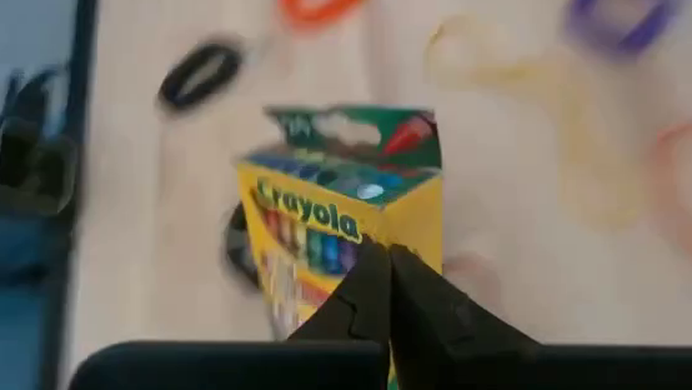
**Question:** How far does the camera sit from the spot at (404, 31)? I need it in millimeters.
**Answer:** 233

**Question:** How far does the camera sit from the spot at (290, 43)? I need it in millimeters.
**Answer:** 251

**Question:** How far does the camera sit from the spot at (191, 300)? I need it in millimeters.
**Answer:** 225

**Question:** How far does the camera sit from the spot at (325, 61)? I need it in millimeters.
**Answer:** 241

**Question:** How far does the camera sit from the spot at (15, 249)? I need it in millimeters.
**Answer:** 260

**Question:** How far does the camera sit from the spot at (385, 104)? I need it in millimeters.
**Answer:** 225

